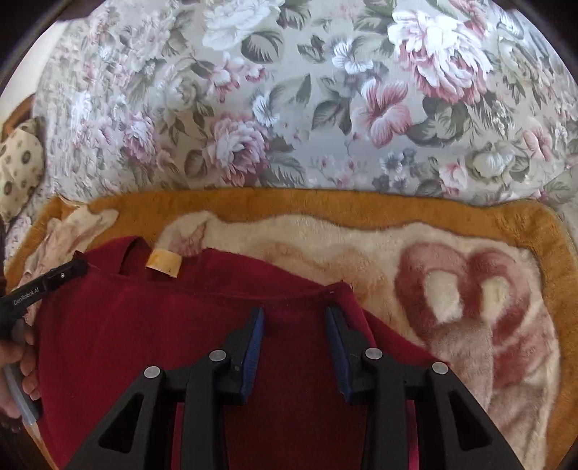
If I'm looking through this camera, how far away is point <238, 332>?
A. 4 cm
B. 6 cm
C. 16 cm
D. 10 cm
Answer: D.
which is nearer, point <267, 417> or point <211, 182>
A. point <211, 182>
B. point <267, 417>
Answer: B.
Point <206, 325> vs point <129, 172>: is the first one farther from the camera?
A. No
B. Yes
Answer: A.
If I'm looking through this camera, how far away is point <154, 337>?
A. 12 cm
B. 25 cm
C. 6 cm
Answer: A.
